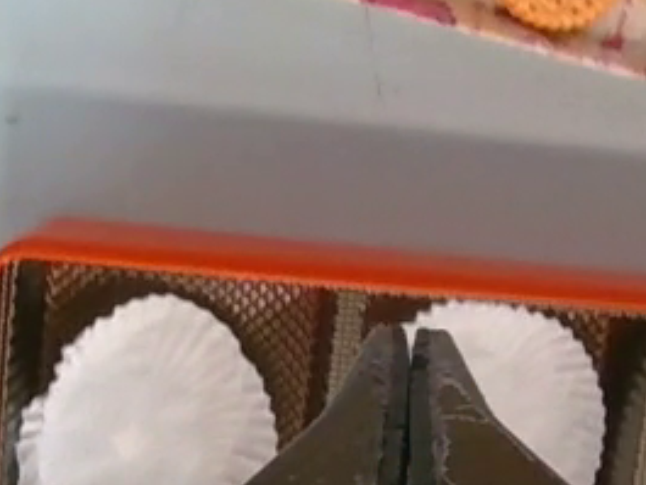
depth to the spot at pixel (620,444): 356 millimetres
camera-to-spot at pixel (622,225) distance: 372 millimetres
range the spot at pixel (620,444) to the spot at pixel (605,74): 130 millimetres
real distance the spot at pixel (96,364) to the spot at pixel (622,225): 191 millimetres
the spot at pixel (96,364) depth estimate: 362 millimetres
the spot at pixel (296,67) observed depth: 357 millimetres
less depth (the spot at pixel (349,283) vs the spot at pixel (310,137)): the spot at pixel (349,283)
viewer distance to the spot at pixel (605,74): 364 millimetres
